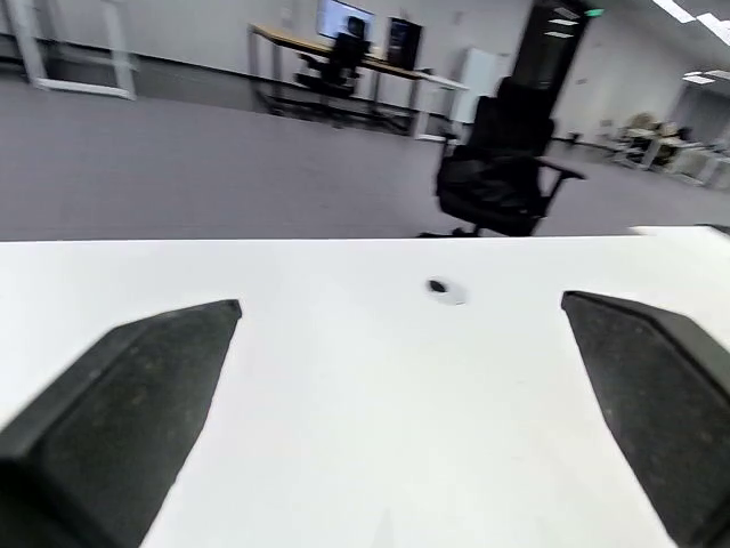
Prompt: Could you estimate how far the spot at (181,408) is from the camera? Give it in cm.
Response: 7.3 cm or so.

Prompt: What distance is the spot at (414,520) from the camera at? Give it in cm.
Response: Its depth is about 24.2 cm.

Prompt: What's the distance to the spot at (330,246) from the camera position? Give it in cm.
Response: Approximately 52.4 cm.

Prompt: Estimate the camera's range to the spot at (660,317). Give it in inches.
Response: Maybe 2.7 in.

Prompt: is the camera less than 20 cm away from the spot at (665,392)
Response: Yes.

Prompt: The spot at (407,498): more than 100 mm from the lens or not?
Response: Yes.

